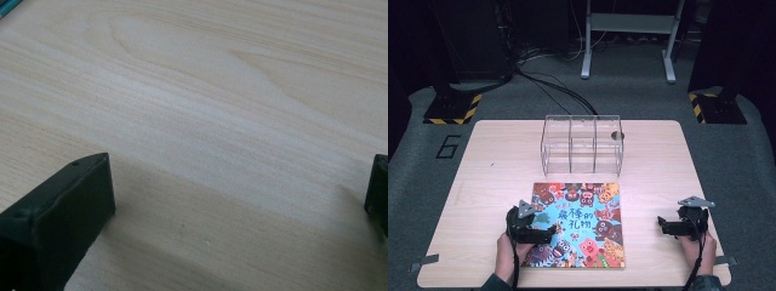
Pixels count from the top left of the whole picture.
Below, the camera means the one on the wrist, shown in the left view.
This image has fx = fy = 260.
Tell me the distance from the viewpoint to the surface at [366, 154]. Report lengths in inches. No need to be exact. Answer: 4 in
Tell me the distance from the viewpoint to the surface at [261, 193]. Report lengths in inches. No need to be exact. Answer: 4 in
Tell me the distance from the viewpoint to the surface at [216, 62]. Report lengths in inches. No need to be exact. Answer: 5 in
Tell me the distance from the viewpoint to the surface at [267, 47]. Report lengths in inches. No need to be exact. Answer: 5 in
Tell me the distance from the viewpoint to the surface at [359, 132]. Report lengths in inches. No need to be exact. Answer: 4 in
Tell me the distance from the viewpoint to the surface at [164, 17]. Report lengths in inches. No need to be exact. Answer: 6 in
